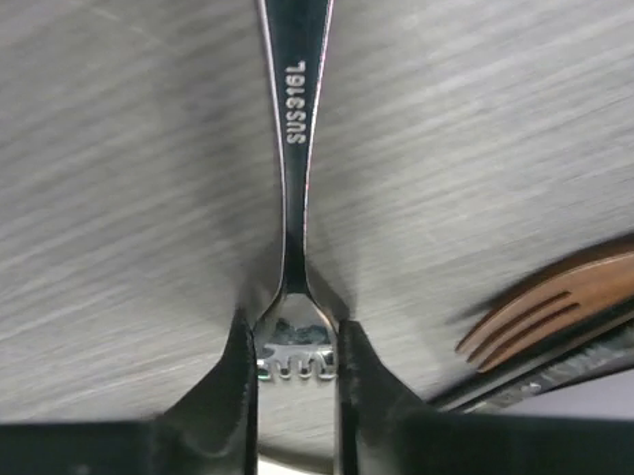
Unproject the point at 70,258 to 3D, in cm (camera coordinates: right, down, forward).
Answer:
(-5.8, 0.5, 12.5)

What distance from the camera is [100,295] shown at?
0.135m

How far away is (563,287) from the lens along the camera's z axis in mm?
139

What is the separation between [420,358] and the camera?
0.167 m

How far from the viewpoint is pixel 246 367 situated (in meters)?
0.107

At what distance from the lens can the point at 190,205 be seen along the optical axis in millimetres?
116

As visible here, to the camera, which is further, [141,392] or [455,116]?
[141,392]

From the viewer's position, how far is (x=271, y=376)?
162mm

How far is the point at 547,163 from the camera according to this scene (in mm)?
113

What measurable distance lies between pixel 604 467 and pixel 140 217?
104 mm

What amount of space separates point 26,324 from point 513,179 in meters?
0.128

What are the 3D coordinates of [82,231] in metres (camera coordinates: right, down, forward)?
(-0.052, -0.001, 0.119)

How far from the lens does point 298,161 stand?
10.8 centimetres

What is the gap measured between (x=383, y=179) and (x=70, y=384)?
0.120 meters

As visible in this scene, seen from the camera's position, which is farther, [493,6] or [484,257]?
[484,257]

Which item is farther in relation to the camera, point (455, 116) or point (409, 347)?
point (409, 347)

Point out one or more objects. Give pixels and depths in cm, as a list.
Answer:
- brown fork (563, 303): 14.3 cm
- silver fork (294, 64): 9.3 cm

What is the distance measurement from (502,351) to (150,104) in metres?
0.117
